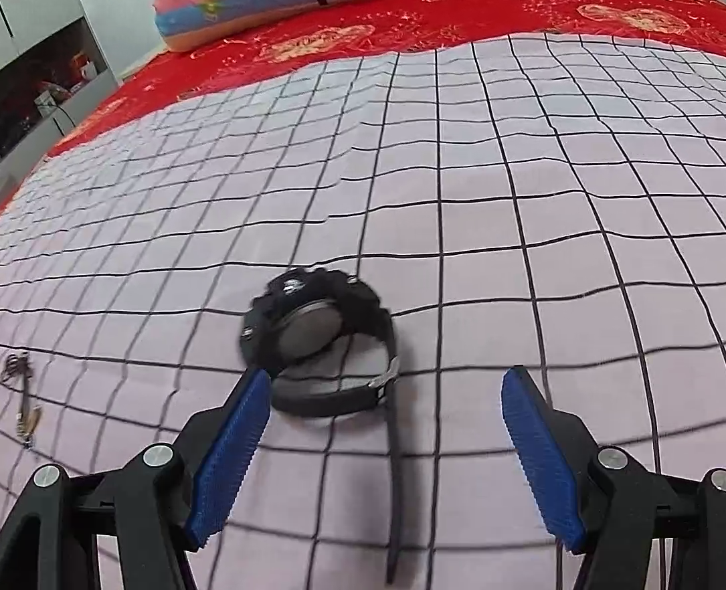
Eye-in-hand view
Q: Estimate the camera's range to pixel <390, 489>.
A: Roughly 15.2 cm.
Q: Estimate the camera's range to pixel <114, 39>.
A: Roughly 161.9 cm.
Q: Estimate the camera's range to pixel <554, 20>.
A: Roughly 48.4 cm.
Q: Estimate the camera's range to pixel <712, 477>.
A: Roughly 5.7 cm.
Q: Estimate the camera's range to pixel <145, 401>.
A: Roughly 20.5 cm.
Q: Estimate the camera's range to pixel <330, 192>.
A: Roughly 28.8 cm.
